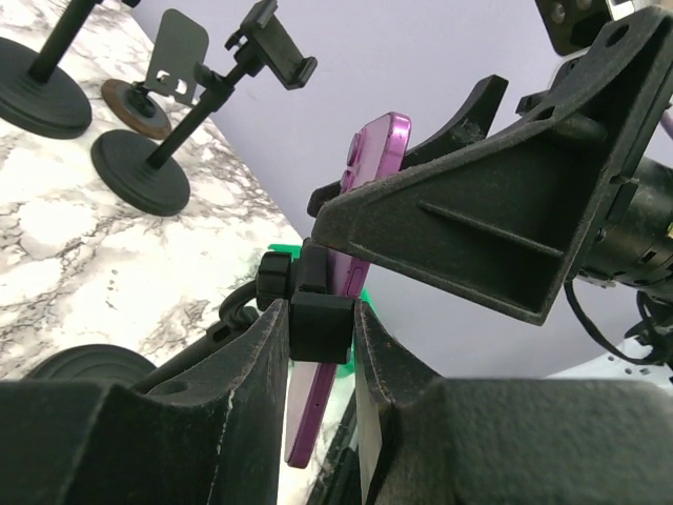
- depth reading for the surface at <66, 180>: 37.8cm.
- line length the surface at <271, 183> to the surface at <13, 375>: 52.4cm.
- viewer distance to the surface at <271, 94>: 69.3cm.
- which farther the surface at <331, 278> vs the surface at <13, 375>: The surface at <13, 375>.
